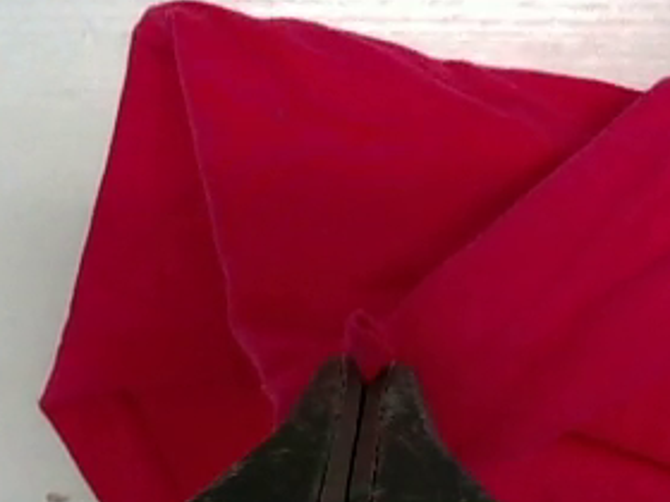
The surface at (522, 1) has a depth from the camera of 10.5 inches.
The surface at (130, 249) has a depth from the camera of 10.8 inches.
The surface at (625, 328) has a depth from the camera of 9.1 inches.
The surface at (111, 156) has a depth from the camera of 10.8 inches.
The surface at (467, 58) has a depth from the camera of 10.7 inches.
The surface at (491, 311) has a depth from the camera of 8.7 inches.
